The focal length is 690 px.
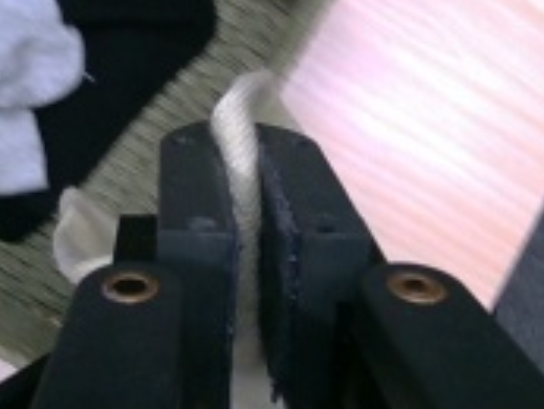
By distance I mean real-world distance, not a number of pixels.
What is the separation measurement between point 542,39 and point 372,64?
105 mm

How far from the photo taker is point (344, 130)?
0.40 metres

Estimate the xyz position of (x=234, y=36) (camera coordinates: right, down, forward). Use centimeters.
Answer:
(-2.2, -9.5, 38.0)

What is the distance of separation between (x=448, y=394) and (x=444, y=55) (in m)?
0.38

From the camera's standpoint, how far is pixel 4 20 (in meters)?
0.34

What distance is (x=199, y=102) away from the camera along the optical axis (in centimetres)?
37.6

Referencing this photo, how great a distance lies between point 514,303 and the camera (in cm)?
111.1

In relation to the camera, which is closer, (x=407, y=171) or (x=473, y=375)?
(x=473, y=375)

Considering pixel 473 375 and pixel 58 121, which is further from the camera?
pixel 58 121

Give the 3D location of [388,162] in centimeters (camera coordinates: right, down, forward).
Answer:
(6.5, -2.5, 40.4)

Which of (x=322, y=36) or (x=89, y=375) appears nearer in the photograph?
(x=89, y=375)

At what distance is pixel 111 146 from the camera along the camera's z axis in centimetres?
36.2

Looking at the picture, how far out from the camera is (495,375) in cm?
5.9

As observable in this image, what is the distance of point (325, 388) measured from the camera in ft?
0.27

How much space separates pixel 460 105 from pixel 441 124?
0.02 m

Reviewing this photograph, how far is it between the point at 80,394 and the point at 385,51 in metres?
0.38

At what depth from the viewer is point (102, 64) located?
1.181ft

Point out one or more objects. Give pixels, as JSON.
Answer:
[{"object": "pale sock", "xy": [237, 130]}]
